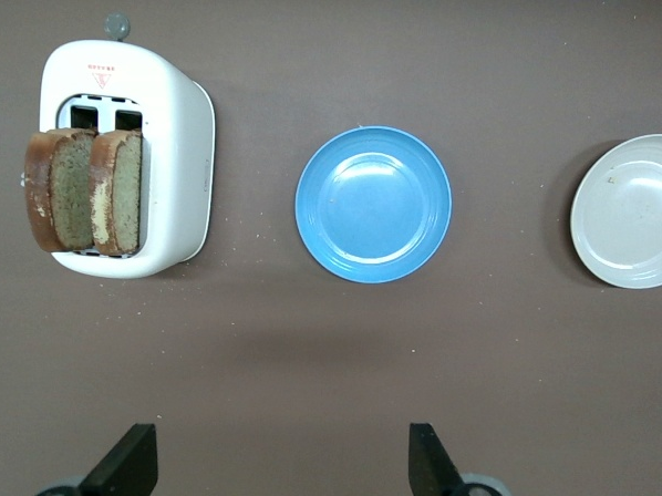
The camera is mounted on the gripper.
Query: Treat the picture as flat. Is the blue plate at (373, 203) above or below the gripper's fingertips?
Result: In the picture, the blue plate at (373, 203) is above the gripper's fingertips.
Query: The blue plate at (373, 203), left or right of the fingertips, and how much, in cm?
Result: Around 9.0 cm right.
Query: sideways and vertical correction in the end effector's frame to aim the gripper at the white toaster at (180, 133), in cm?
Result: It's 11.6 cm left and 17.2 cm up in the gripper's frame.
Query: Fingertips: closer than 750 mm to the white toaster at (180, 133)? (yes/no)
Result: Yes.
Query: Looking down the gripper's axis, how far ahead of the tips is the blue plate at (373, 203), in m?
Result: 0.408 m ahead.
